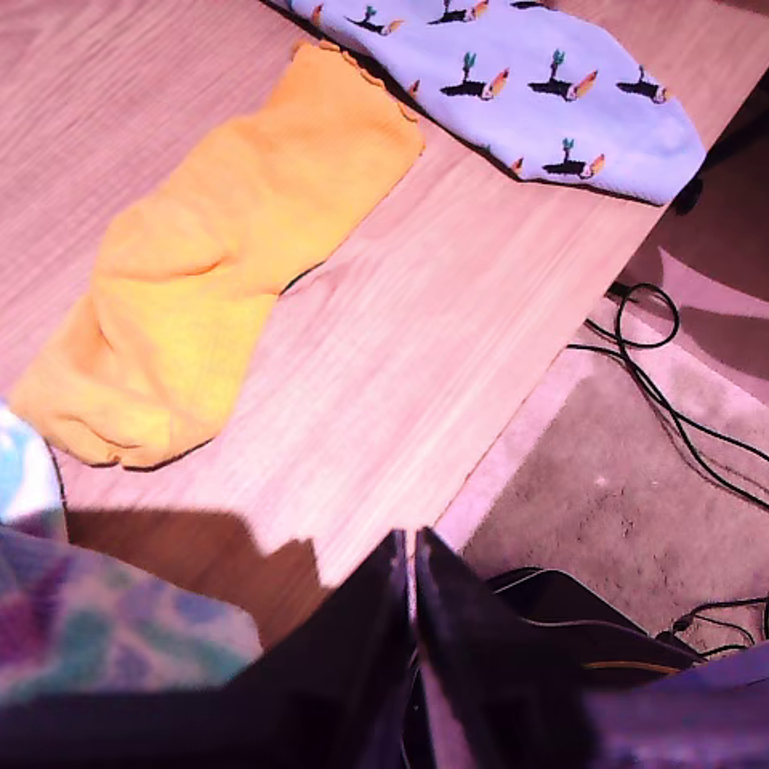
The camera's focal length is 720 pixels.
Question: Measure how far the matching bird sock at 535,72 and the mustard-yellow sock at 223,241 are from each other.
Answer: 175 millimetres

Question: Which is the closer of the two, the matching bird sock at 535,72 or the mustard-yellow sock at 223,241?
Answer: the mustard-yellow sock

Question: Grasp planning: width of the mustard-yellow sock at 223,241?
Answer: 67 millimetres

